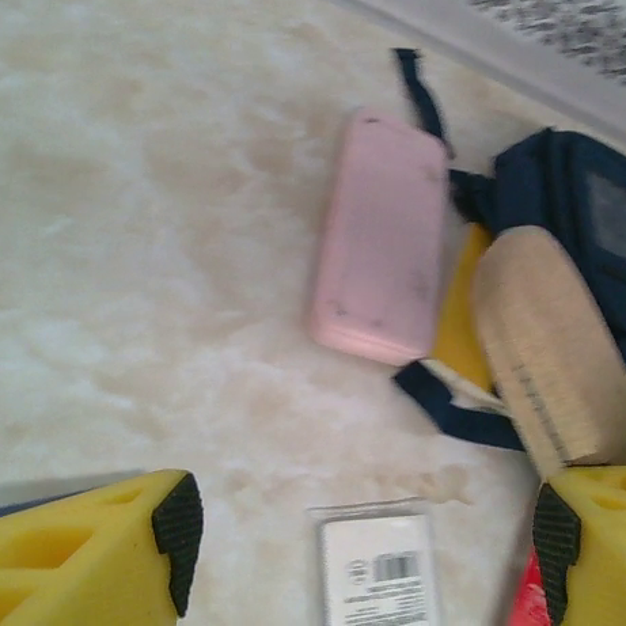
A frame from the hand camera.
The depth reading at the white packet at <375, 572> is 33 cm.
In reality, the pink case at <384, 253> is 9 cm wide.
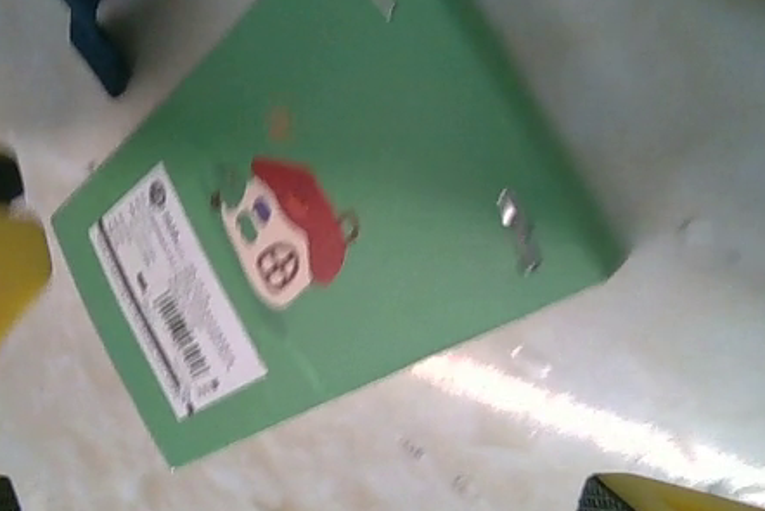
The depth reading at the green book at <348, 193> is 15 cm.
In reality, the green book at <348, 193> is 9 cm wide.
